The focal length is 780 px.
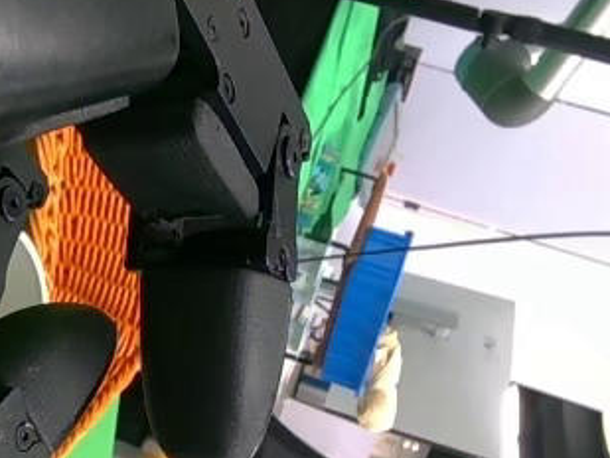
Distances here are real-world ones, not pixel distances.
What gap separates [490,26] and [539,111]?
0.79 meters

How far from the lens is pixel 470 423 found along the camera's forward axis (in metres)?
1.55

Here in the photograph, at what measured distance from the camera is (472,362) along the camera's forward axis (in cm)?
167.8

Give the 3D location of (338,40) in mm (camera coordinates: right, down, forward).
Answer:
(37, -225, 962)

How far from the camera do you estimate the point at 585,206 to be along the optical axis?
2235 millimetres

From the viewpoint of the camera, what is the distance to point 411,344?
5.547ft

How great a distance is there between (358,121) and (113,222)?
0.87 m

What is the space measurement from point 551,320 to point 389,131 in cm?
88.0

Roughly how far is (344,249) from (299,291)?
9.6 centimetres

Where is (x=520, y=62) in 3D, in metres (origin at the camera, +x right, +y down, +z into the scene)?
(0.418, -0.326, 1.621)

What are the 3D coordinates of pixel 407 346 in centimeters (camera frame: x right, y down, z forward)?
(21.5, 25.4, 168.4)

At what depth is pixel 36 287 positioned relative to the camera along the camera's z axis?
314mm

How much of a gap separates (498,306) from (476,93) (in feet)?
1.64

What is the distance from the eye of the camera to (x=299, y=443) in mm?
2323

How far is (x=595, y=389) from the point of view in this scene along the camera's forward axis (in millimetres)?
2518

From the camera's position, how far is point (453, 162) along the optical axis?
7.296 feet

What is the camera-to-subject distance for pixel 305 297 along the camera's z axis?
117.1 cm
